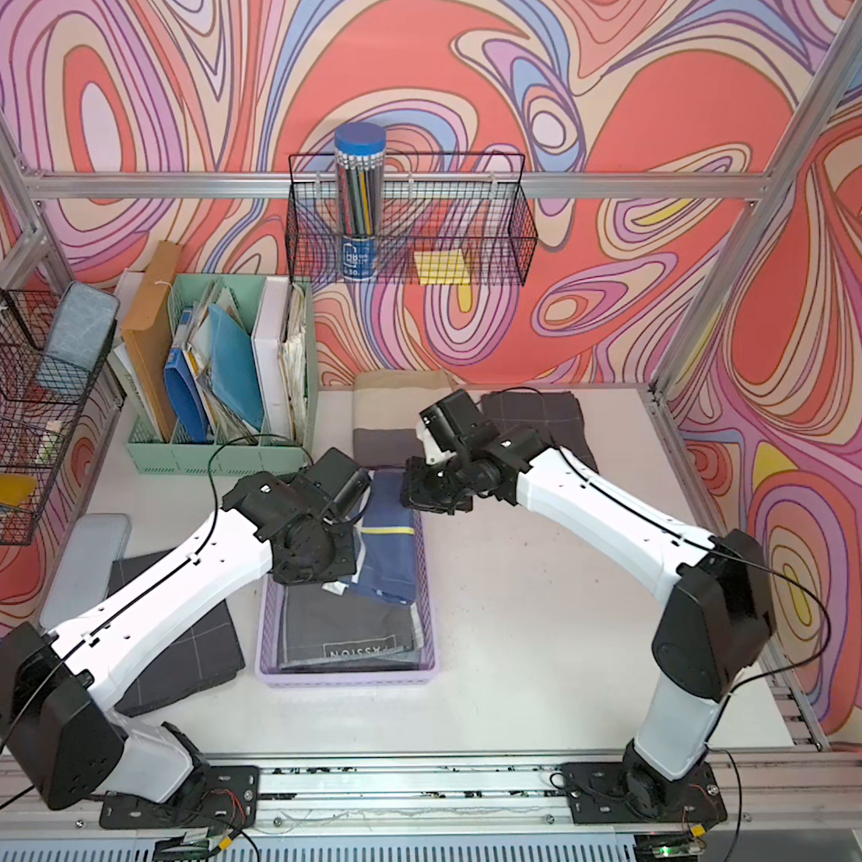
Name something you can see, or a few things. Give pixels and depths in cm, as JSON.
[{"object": "blue folder in organizer", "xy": [180, 382], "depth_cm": 97.0}, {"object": "brown envelope folder", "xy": [150, 324], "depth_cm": 84.6}, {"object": "green file organizer", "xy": [241, 351], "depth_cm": 95.4}, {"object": "white binder in organizer", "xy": [267, 338], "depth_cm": 93.2}, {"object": "yellow sticky notes", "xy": [451, 268], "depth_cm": 92.9}]
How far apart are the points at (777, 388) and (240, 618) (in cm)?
94.0
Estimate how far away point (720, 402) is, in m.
1.073
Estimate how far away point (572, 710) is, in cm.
83.9
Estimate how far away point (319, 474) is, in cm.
60.3
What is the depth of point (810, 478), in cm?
84.2
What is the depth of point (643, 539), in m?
0.507
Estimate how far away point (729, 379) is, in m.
1.040
